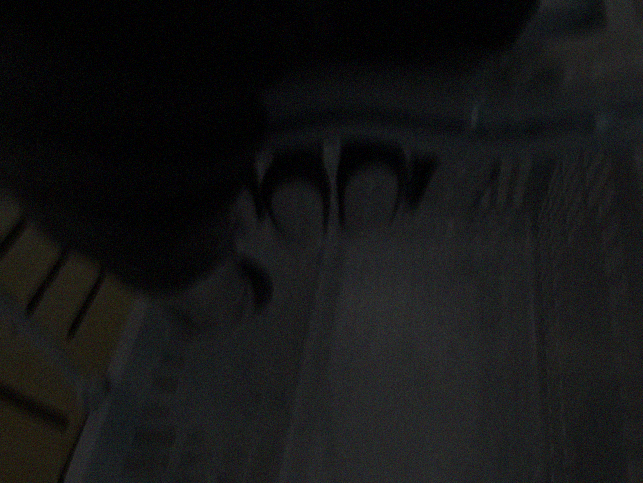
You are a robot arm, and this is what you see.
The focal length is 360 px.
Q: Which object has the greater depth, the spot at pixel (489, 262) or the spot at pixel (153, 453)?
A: The spot at pixel (489, 262).
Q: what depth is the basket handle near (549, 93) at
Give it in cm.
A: About 6.1 cm.
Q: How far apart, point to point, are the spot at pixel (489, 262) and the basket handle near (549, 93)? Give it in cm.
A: About 30.4 cm.
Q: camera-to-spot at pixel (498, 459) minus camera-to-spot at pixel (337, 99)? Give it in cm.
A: About 20.7 cm.
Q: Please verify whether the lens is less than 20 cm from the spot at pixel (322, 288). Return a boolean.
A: False
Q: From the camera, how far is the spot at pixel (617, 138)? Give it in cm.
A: About 6.4 cm.
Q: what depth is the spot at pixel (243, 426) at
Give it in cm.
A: About 26.9 cm.
